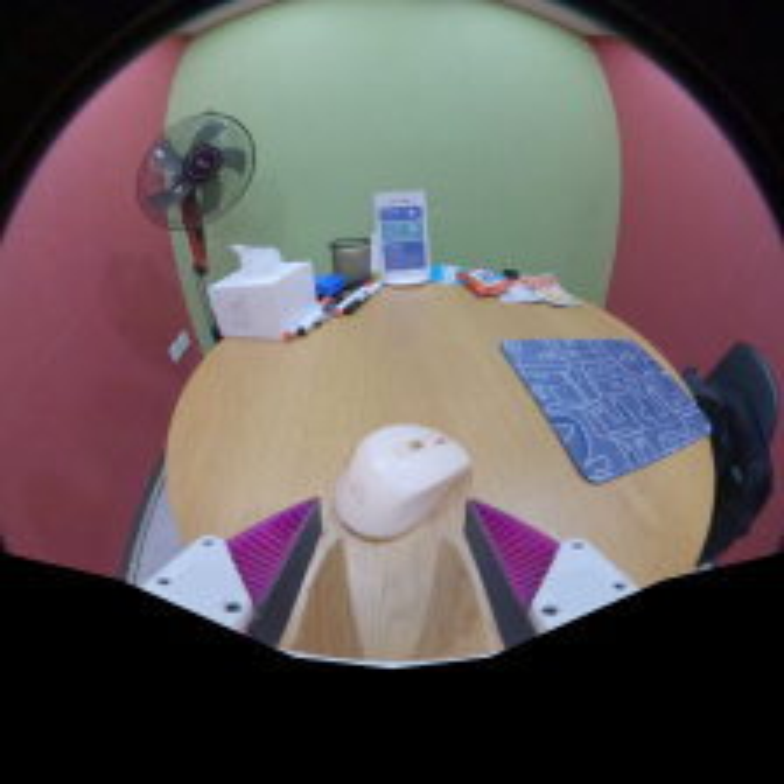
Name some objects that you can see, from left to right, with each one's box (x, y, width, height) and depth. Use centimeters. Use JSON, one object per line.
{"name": "white wall socket", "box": [168, 332, 21, 32], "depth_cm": 128.9}
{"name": "white tissue box", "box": [206, 262, 112, 78], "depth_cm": 41.2}
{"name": "dark mesh pen holder", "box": [329, 238, 42, 49], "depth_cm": 56.9}
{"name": "white computer mouse", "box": [336, 424, 133, 115], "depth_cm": 20.4}
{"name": "marker pen", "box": [336, 280, 46, 35], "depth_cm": 53.4}
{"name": "white sign stand", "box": [374, 192, 56, 95], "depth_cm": 56.9}
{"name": "red snack packet", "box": [455, 270, 59, 28], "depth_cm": 56.4}
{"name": "blue patterned mouse pad", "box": [500, 340, 210, 143], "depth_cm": 29.0}

